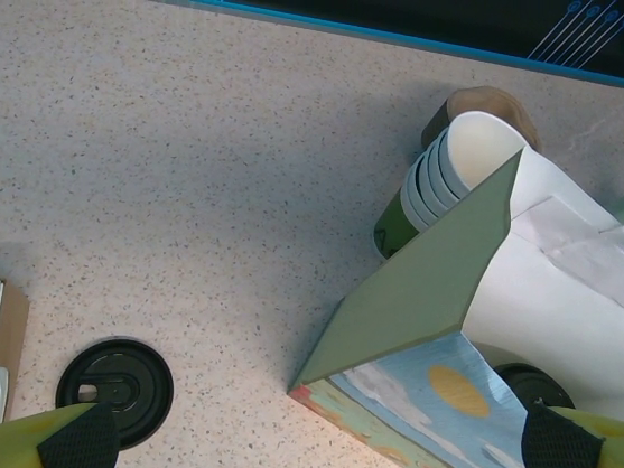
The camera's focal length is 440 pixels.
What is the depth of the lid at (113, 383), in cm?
35.4
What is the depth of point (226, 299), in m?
0.417
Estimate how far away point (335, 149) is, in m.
0.520
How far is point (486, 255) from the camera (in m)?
0.182
